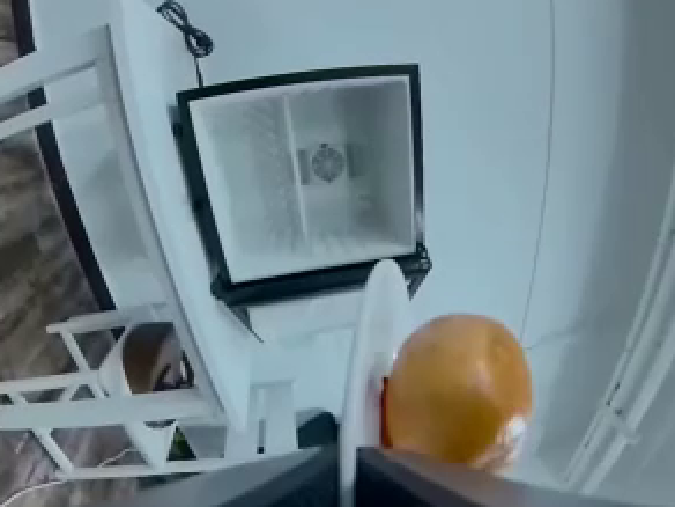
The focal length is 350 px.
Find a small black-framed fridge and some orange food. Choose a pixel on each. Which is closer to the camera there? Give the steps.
Small black-framed fridge: at (343, 172), depth ≈ 89.2 cm
Orange food: at (472, 424), depth ≈ 12.7 cm
Compare the depths: 12.7 < 89.2
Closer: orange food
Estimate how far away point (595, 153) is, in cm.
151.4
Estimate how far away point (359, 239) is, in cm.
86.7
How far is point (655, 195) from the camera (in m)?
1.687
